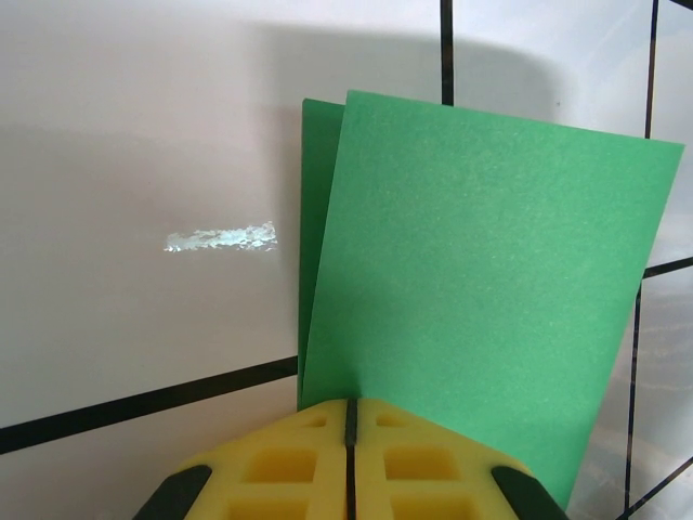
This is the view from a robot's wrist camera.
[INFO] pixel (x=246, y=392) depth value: 82 mm
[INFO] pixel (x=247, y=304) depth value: 81 mm
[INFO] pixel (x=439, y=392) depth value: 96 mm
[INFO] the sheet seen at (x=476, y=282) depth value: 90 mm
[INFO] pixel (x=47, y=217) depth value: 63 mm
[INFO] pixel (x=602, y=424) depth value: 158 mm
